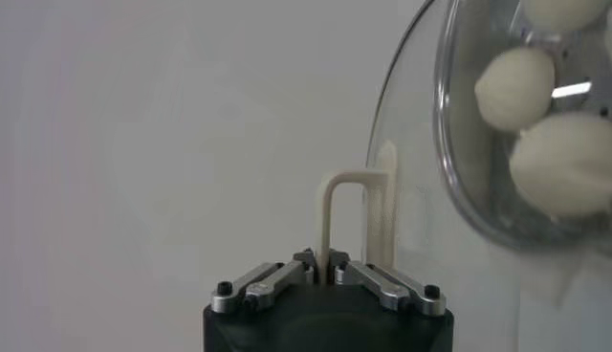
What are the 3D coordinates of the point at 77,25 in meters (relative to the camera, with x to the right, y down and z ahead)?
(-0.389, -0.257, 0.527)

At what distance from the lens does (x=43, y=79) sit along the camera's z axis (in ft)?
1.76

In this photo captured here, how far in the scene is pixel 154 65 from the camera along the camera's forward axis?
0.53 m

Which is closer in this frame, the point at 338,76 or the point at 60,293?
the point at 338,76

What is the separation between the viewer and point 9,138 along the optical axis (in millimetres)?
546

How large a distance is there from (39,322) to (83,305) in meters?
0.09

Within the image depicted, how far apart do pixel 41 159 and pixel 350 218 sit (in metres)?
0.55

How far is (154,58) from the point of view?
52.9 cm

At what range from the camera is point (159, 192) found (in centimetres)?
54.4

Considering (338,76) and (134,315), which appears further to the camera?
(134,315)

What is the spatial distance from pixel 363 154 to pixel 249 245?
9.72 inches

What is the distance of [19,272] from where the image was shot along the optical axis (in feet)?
1.85

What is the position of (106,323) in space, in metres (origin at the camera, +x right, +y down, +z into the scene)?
(-0.363, 0.265, 0.563)

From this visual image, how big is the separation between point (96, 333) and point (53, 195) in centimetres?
26.0

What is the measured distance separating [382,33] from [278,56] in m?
0.17

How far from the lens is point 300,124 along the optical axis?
1.707ft

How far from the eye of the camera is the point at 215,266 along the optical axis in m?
0.55

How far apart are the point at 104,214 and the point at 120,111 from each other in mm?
183

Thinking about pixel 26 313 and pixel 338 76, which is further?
pixel 26 313

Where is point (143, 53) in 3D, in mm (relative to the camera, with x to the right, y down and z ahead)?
(-277, -210, 529)

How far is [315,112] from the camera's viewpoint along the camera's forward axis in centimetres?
51.8
